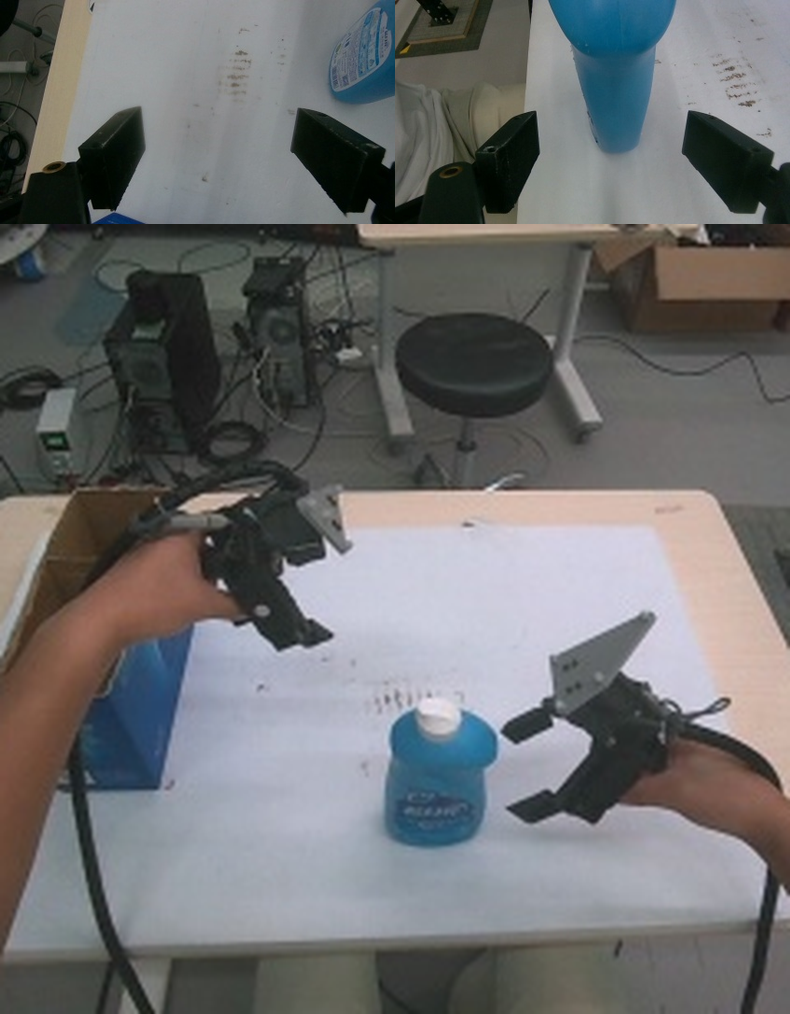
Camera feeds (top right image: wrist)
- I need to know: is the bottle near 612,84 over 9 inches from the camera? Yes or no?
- no
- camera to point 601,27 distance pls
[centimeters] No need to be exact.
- approx. 7 centimeters
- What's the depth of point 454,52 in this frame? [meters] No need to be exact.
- approx. 1.20 meters
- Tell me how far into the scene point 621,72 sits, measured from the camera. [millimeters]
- approx. 91 millimeters
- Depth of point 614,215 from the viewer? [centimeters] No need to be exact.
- approx. 17 centimeters
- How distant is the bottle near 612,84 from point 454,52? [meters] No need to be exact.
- approx. 1.42 meters
